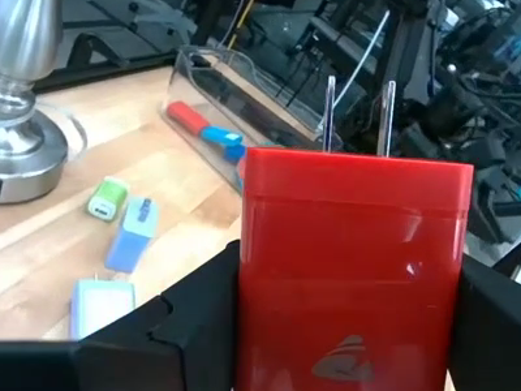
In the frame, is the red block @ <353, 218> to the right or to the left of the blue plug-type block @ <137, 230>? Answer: right
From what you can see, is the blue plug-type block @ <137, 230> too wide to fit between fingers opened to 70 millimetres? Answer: no
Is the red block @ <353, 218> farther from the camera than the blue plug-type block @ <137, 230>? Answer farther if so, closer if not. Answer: closer
